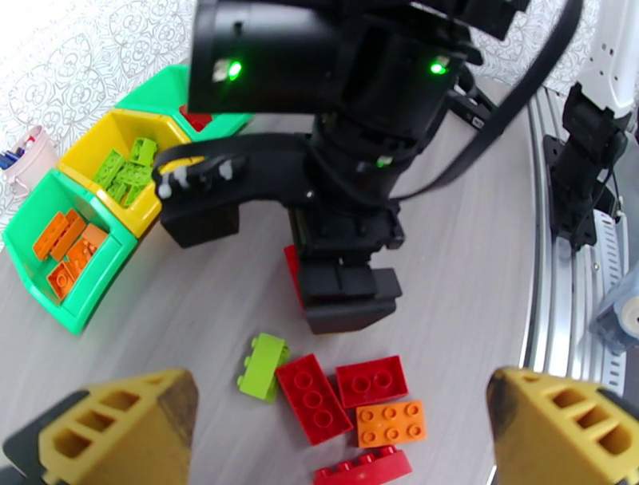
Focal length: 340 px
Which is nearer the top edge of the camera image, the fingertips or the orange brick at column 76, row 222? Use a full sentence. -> The orange brick at column 76, row 222 is nearer the top of the camera image than the fingertips.
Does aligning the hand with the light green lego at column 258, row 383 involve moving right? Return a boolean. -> false
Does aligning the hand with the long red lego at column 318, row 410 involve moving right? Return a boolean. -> false
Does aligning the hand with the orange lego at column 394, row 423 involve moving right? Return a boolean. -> true
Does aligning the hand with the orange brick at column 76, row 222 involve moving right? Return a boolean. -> false
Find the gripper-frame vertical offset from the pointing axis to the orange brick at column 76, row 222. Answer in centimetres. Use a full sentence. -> The gripper's vertical error to the orange brick at column 76, row 222, expressed in its own frame, is 4.8 centimetres down.
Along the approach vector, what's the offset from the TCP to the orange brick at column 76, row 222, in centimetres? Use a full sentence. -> The approach depth from the fingertips to the orange brick at column 76, row 222 is about 22.3 centimetres.
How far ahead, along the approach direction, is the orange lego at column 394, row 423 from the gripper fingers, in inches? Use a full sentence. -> The gripper's remaining advance to be level with the orange lego at column 394, row 423 is 2.4 inches.
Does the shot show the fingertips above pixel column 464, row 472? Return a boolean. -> True.
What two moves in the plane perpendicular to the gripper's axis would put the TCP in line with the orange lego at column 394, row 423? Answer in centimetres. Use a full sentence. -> To center the orange lego at column 394, row 423 on the tool axis, the gripper moves 4.0 centimetres right and 12.8 centimetres down.
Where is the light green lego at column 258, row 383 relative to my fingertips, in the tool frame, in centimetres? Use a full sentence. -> In the end effector's own frame, reaching the light green lego at column 258, row 383 takes a move of 5.5 centimetres left, 10.6 centimetres down and 8.1 centimetres forward.
